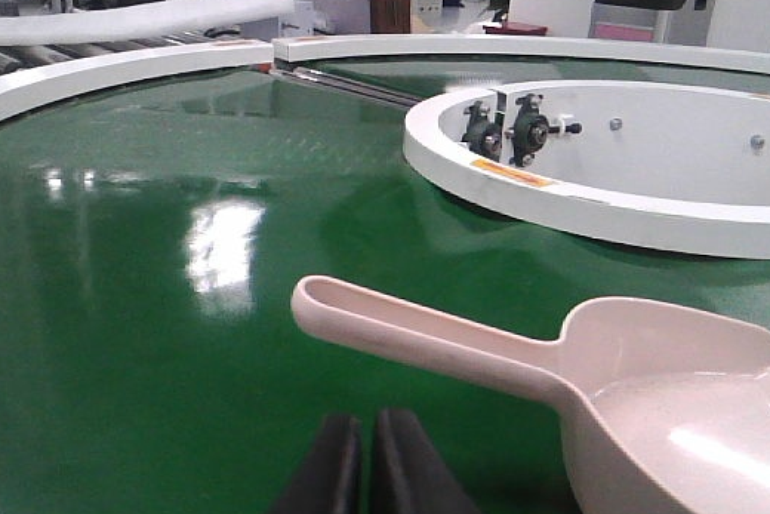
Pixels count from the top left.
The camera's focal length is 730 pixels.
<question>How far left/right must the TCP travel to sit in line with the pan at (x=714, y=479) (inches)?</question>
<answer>Something like 6.6 in right.</answer>
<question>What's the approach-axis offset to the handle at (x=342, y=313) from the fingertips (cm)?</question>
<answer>I'd say 17.2 cm.</answer>
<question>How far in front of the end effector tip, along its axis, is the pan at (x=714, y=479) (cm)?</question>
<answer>Close to 18.6 cm.</answer>
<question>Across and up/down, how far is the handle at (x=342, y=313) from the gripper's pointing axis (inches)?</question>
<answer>Move the gripper 0.3 in left and 2.1 in down.</answer>
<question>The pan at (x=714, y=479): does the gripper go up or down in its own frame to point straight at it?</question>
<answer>In the end effector's frame, pointing straight at the pan at (x=714, y=479) requires the gripper to move down.</answer>
